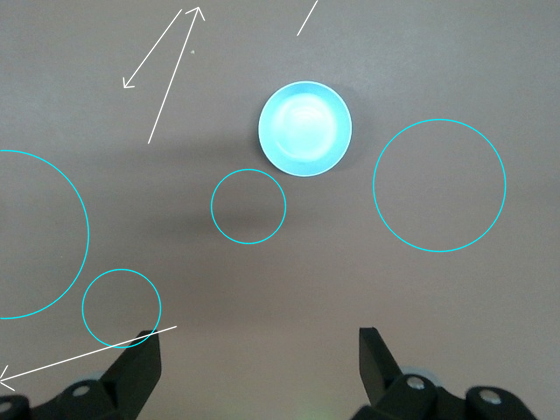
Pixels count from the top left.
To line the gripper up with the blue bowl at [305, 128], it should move 5 centimetres right and 14 centimetres up.
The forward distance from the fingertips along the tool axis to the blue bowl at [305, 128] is 33 centimetres.
